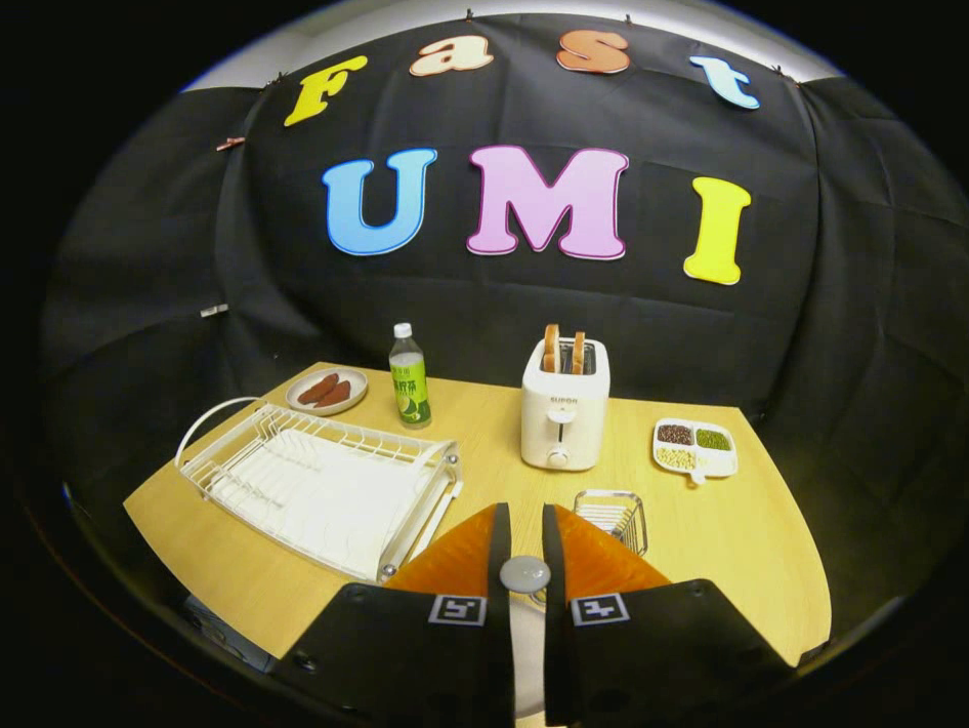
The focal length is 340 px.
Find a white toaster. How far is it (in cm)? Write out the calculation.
Position in the image: (564, 398)
Edges: (523, 402), (605, 405)
Span in pixels = sqrt((605 - 523)^2 + (405 - 402)^2) = 82 px
Real span ≈ 11.4 cm
Distance from the camera = focal length * real span / span in pixels = 340 * 11.4 / 82 = 47.3 cm
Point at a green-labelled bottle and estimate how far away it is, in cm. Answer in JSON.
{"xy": [405, 355], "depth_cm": 52.3}
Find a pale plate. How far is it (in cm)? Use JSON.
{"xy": [345, 372], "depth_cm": 73.3}
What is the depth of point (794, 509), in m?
0.36
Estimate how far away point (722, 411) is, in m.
0.66
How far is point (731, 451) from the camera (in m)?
0.50
